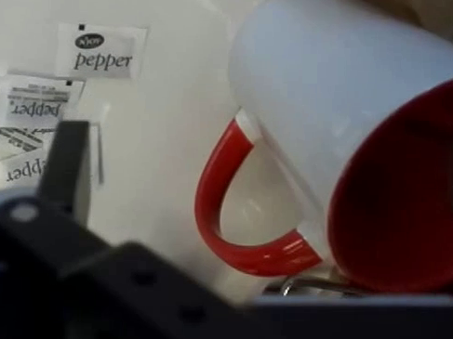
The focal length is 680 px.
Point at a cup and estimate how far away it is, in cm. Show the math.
Pixel: (359, 91)
Edges: (316, 266), (425, 32)
Size in pixels = √((425 − 316)² + (266 − 32)²) = 258 px
True size ≈ 9.3 cm
Depth = focal length × true size / size in pixels = 680 × 9.3 / 258 = 24.5 cm
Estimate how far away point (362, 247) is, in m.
0.25
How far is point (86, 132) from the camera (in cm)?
15.1
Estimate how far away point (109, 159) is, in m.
0.33
